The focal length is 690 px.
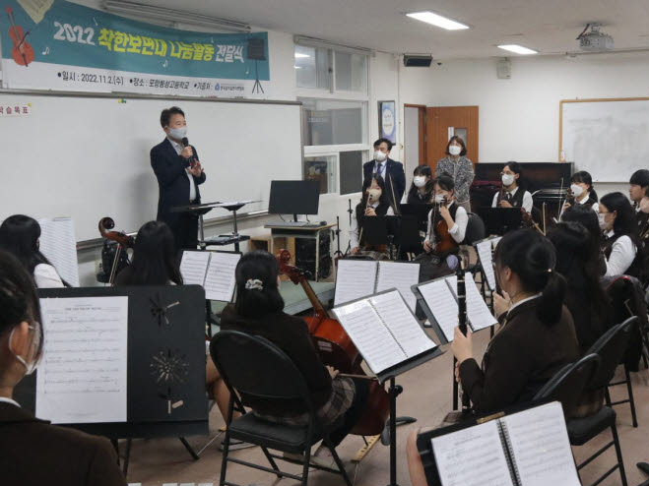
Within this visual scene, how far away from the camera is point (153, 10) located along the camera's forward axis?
607 centimetres

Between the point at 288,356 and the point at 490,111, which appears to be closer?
the point at 288,356

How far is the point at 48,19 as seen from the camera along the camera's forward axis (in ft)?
17.3

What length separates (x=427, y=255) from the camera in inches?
235

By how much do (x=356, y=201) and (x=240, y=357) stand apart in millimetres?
6880

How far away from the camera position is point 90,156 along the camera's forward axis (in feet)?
18.5

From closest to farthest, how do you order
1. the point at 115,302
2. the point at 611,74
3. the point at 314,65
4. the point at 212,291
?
the point at 115,302, the point at 212,291, the point at 314,65, the point at 611,74

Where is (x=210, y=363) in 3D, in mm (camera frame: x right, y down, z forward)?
(-560, 596, 3436)

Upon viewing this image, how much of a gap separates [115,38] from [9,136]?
130 cm

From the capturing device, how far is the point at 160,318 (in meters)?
2.03

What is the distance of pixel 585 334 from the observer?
119 inches

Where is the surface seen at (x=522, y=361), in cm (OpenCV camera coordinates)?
(66, 40, 228)

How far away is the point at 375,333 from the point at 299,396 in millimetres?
372

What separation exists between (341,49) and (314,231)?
2.96 meters

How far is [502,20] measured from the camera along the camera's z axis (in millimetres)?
6950

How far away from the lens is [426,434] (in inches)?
59.0

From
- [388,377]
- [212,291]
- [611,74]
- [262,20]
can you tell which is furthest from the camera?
[611,74]

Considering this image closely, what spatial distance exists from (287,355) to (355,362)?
25.6 inches

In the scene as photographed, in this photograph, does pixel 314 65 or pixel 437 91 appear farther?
pixel 437 91

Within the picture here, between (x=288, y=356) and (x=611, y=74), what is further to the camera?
(x=611, y=74)

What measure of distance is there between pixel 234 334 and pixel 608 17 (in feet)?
19.4

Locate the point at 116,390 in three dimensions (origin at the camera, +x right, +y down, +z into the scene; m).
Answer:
(-0.59, 0.42, 1.99)

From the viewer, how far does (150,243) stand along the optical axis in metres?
3.35
